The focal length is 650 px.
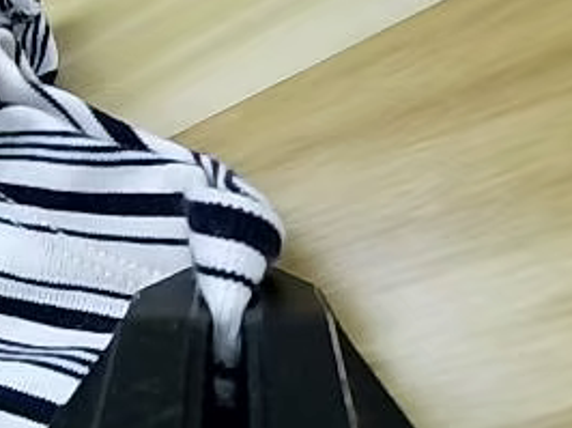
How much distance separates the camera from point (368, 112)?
113mm

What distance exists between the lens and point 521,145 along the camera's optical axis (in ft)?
0.333

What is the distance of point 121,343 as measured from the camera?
0.074 metres

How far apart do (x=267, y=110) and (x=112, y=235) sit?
0.036 meters

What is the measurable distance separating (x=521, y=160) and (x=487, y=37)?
0.075ft

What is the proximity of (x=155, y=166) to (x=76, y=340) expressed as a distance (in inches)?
1.25

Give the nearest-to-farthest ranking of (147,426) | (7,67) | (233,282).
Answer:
1. (147,426)
2. (233,282)
3. (7,67)

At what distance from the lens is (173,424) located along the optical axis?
6.4 centimetres

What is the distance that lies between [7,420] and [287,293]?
5.5 cm

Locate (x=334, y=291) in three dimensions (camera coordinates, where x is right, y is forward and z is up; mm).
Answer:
(8, 104, -12)

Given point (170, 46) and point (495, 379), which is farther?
point (170, 46)

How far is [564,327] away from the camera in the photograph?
0.298ft

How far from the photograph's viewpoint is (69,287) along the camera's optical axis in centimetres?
10.9

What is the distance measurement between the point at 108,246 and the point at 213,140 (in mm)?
29

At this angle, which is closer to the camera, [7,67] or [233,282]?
[233,282]

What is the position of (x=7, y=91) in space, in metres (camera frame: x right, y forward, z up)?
(-0.052, 0.121, 0.023)

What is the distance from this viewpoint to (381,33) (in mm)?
118

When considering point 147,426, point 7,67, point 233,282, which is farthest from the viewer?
point 7,67

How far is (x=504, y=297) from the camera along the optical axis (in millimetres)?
94

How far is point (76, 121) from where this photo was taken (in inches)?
4.53

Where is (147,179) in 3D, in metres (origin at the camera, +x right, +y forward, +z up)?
(-0.023, 0.108, 0.006)

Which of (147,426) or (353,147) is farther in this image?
(353,147)
